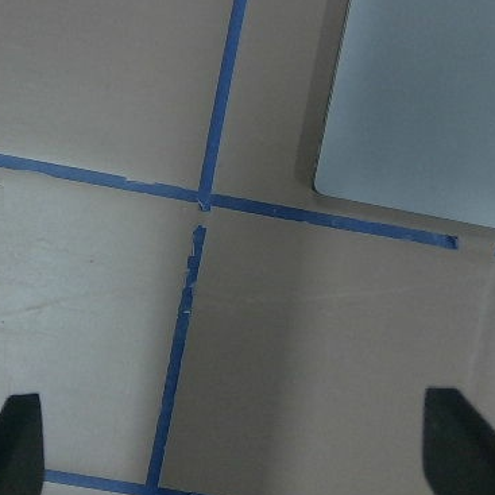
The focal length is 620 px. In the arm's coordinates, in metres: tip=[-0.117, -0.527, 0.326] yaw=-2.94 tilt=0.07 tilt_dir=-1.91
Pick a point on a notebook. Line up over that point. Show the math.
Notebook: at (468, 104)
Where the gripper would land: (181, 234)
Error right in the picture ≈ 0.225 m
Error up in the picture ≈ 0.099 m
Picture right, in the arm's axes = (cos(yaw), sin(yaw)) = (cos(-2.94), sin(-2.94)) = (-0.980, -0.200)
Picture up, in the arm's axes = (-sin(yaw), cos(yaw)) = (0.200, -0.980)
Move = error right * picture right + error up * picture up = 0.225 * (-0.980, -0.200) + 0.099 * (0.200, -0.980) = (-0.201, -0.142) m
Goal = tip + move = (-0.117, -0.527) + (-0.201, -0.142) = (-0.318, -0.669) m
Distance to move = sqrt((-0.201)^2 + (-0.142)^2) = 0.246 m
Lined up already (within 0.02 m)? 0.246 >= 0.02, so no
